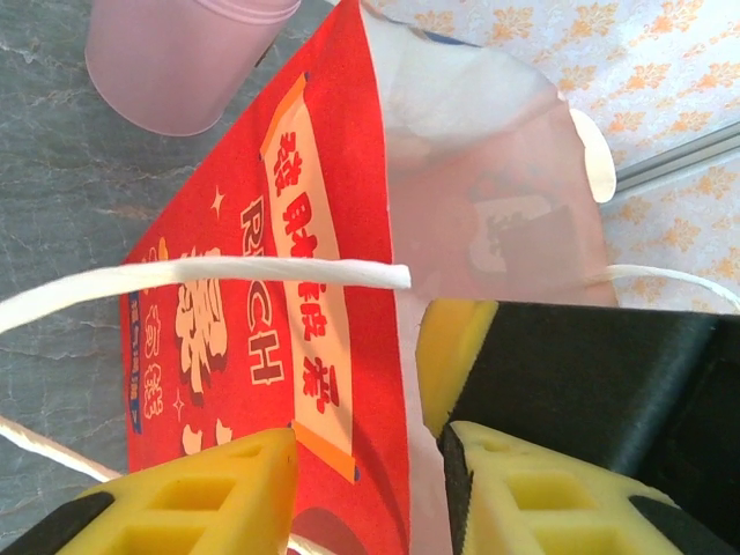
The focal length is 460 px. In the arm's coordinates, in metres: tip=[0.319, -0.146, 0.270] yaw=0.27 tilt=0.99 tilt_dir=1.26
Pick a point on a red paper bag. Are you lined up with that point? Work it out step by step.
Red paper bag: pixel (229, 359)
Spot straight below the gripper: (364, 446)
Gap right in the picture: about -0.001 m
Gap up in the picture: about 0.027 m
Picture right, in the arm's axes = (cos(yaw), sin(yaw)) = (cos(0.27), sin(0.27)) = (0.964, 0.267)
Picture up, in the arm's axes = (-sin(yaw), cos(yaw)) = (-0.267, 0.964)
Move = gap right * picture right + gap up * picture up = -0.001 * (0.964, 0.267) + 0.027 * (-0.267, 0.964) = (-0.008, 0.026) m
Goal = tip + move = (0.319, -0.146) + (-0.008, 0.026) = (0.311, -0.120) m
Length of the move = sqrt((-0.008)^2 + 0.026^2) = 0.027 m
Lined up (within 0.02 m)? 0.027 >= 0.02, so no
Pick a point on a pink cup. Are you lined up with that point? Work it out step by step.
Pink cup: pixel (168, 60)
Spot straight below the gripper: (364, 446)
Gap right in the picture: about -0.019 m
Gap up in the picture: about 0.224 m
Picture right, in the arm's axes = (cos(yaw), sin(yaw)) = (cos(0.27), sin(0.27)) = (0.964, 0.267)
Picture up, in the arm's axes = (-sin(yaw), cos(yaw)) = (-0.267, 0.964)
Move = gap right * picture right + gap up * picture up = -0.019 * (0.964, 0.267) + 0.224 * (-0.267, 0.964) = (-0.078, 0.211) m
Goal = tip + move = (0.319, -0.146) + (-0.078, 0.211) = (0.241, 0.065) m
Length of the move = sqrt((-0.078)^2 + 0.211^2) = 0.225 m
Lined up (within 0.02 m)? 0.225 >= 0.02, so no
